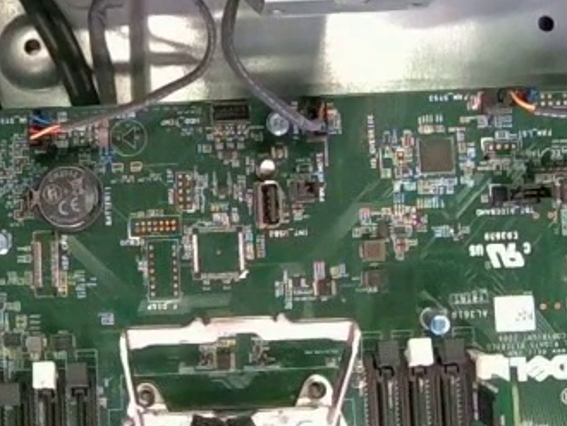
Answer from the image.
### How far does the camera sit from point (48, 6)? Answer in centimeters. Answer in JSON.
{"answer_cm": 23.0}

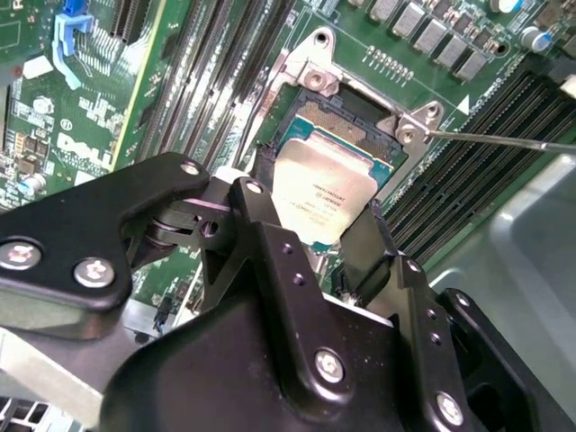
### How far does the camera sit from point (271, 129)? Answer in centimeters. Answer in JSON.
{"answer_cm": 15.7}

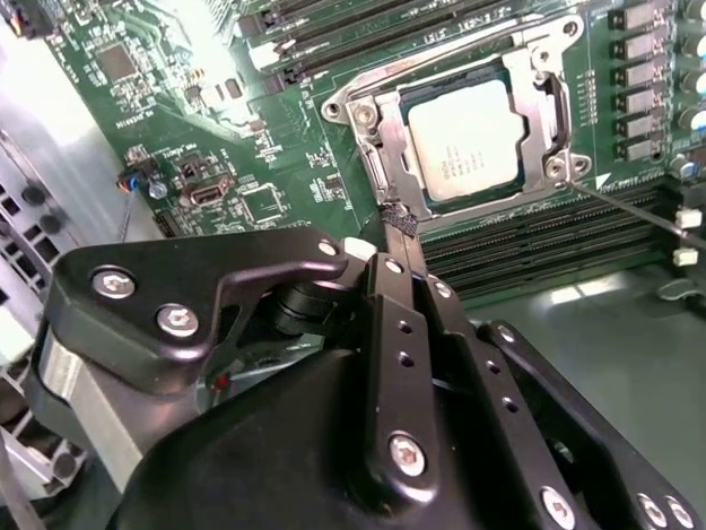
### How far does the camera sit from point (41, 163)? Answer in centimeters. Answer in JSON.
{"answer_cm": 21.1}

